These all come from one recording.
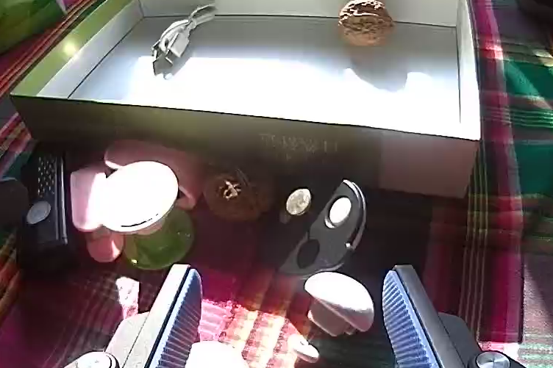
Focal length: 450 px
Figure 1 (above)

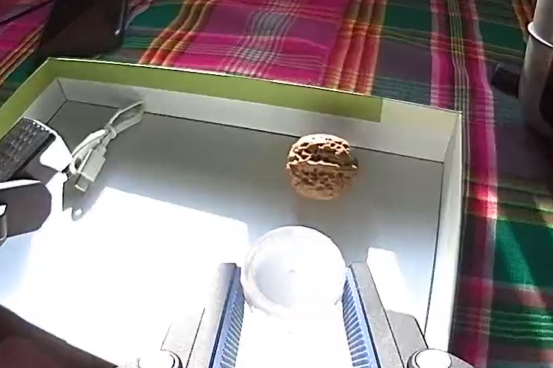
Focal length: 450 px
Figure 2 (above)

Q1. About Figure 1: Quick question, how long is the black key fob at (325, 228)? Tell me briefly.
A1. Roughly 37 mm.

